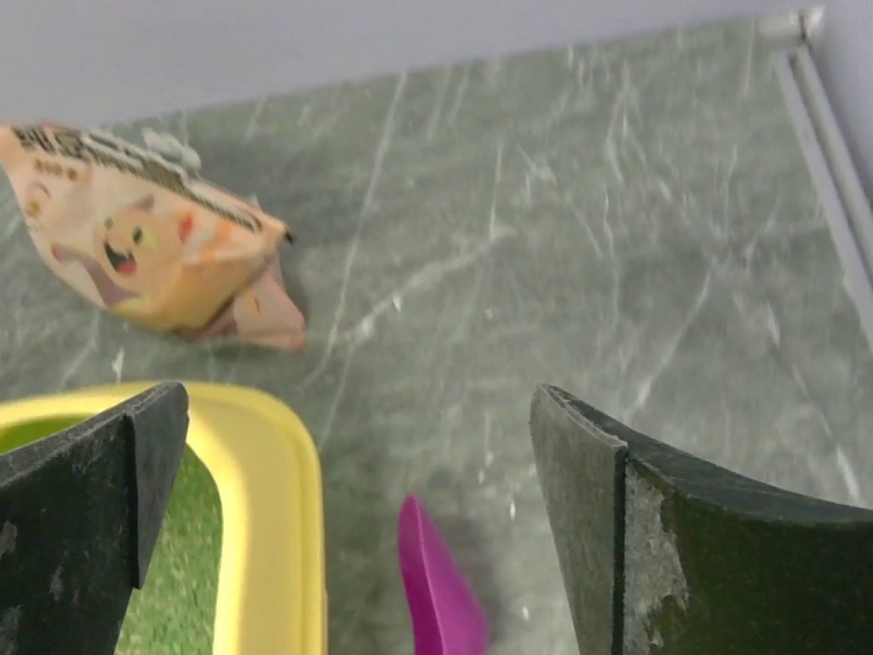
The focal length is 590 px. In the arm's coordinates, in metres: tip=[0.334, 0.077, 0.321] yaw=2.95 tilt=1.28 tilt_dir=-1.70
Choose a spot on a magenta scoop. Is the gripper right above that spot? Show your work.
Magenta scoop: pixel (448, 617)
Where the gripper would land: (461, 516)
Error right in the picture ~ -0.008 m
Error up in the picture ~ -0.065 m
Picture right, in the arm's axes = (cos(yaw), sin(yaw)) = (cos(2.95), sin(2.95)) = (-0.982, 0.190)
Picture up, in the arm's axes = (-sin(yaw), cos(yaw)) = (-0.190, -0.982)
Move = error right * picture right + error up * picture up = -0.008 * (-0.982, 0.190) + (-0.065) * (-0.190, -0.982) = (0.020, 0.062) m
Target = tip + move = (0.334, 0.077) + (0.020, 0.062) = (0.354, 0.139) m
Distance to move = sqrt(0.020**2 + 0.062**2) = 0.065 m
Lined up (within 0.02 m)? 0.065 >= 0.02, so no
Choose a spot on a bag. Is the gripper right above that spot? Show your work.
Bag: pixel (154, 242)
Where the gripper would land: (461, 516)
Error right in the picture ~ -0.223 m
Error up in the picture ~ 0.202 m
Picture right, in the arm's axes = (cos(yaw), sin(yaw)) = (cos(2.95), sin(2.95)) = (-0.982, 0.190)
Picture up, in the arm's axes = (-sin(yaw), cos(yaw)) = (-0.190, -0.982)
Move = error right * picture right + error up * picture up = -0.223 * (-0.982, 0.190) + 0.202 * (-0.190, -0.982) = (0.181, -0.241) m
Target = tip + move = (0.334, 0.077) + (0.181, -0.241) = (0.515, -0.164) m
Distance to move = sqrt(0.181**2 + (-0.241)**2) = 0.301 m
Lined up (within 0.02 m)? 0.301 >= 0.02, so no
